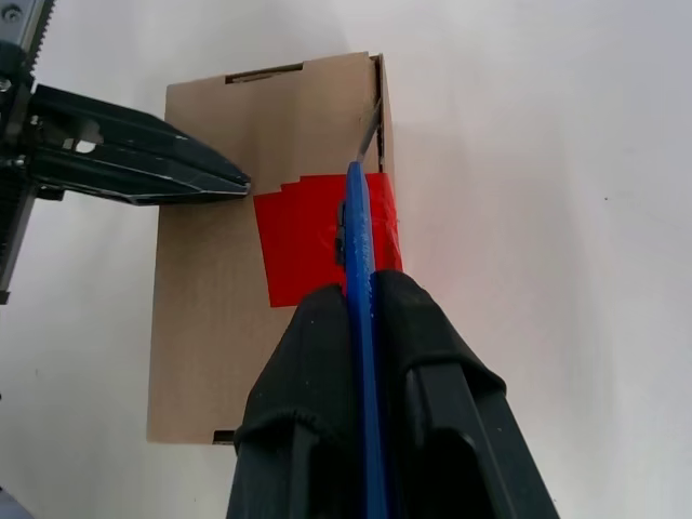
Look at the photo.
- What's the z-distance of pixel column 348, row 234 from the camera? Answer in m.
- 0.091 metres
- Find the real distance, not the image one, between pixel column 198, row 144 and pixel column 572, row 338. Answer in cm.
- 17.6 centimetres
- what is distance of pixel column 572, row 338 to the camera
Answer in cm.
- 18.8 centimetres
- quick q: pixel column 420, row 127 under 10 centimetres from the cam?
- nope
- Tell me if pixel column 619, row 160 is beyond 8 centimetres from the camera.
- yep
